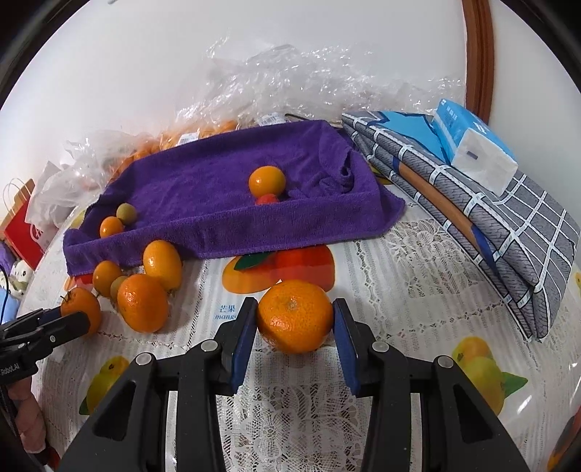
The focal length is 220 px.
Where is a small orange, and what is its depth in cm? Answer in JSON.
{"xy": [295, 312], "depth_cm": 10.2}
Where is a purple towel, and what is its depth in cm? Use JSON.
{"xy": [192, 199], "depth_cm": 23.3}
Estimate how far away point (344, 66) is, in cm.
31.3
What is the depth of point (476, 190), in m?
0.133
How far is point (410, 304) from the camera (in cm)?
13.1
